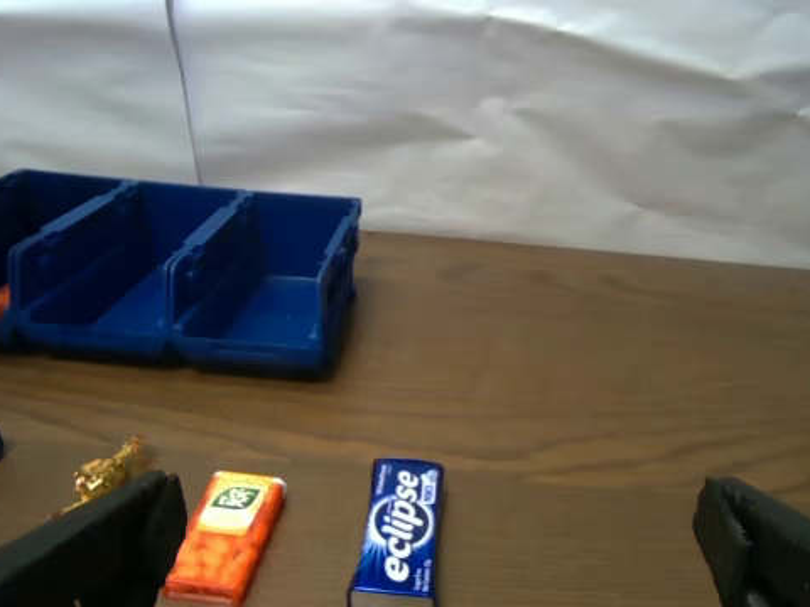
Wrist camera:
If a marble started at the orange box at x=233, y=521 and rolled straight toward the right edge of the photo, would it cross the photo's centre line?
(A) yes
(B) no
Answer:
(A) yes
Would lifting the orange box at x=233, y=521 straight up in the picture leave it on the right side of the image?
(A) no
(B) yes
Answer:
(A) no
